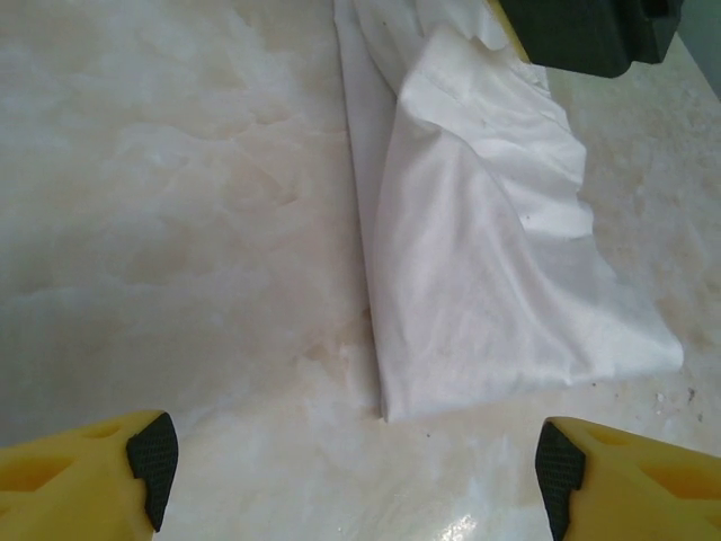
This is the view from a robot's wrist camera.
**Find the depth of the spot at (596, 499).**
0.073 meters

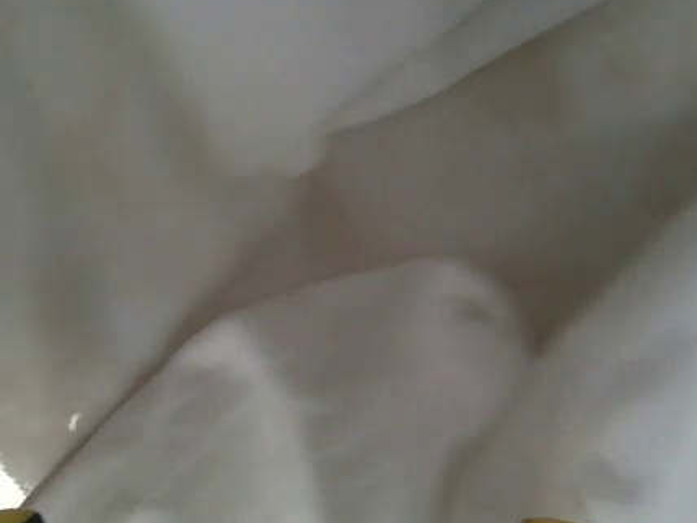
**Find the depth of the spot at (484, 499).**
0.118 meters

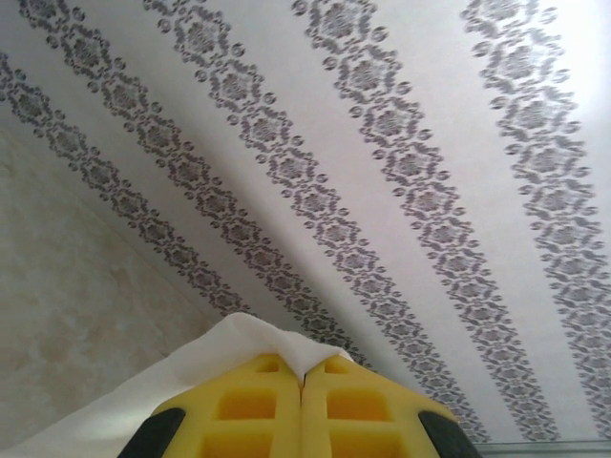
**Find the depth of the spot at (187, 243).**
0.614 meters

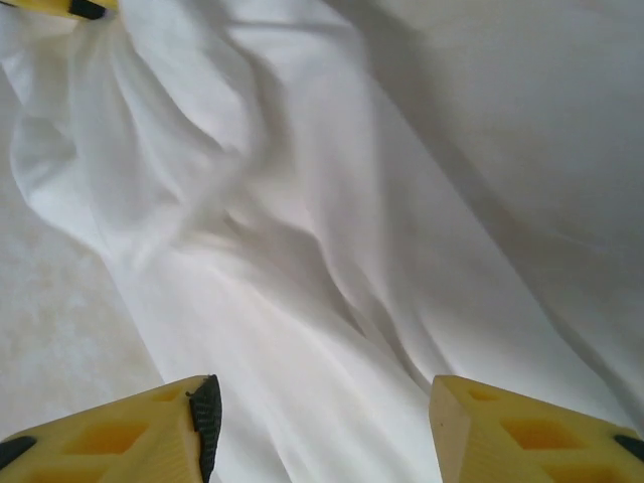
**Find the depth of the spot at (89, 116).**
0.200 meters

